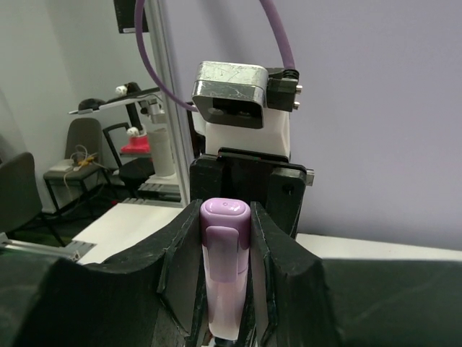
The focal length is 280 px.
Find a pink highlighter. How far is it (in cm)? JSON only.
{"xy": [225, 217], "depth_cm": 11.8}
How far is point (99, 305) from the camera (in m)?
0.044
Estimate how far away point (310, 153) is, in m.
0.698
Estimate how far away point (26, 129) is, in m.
2.310
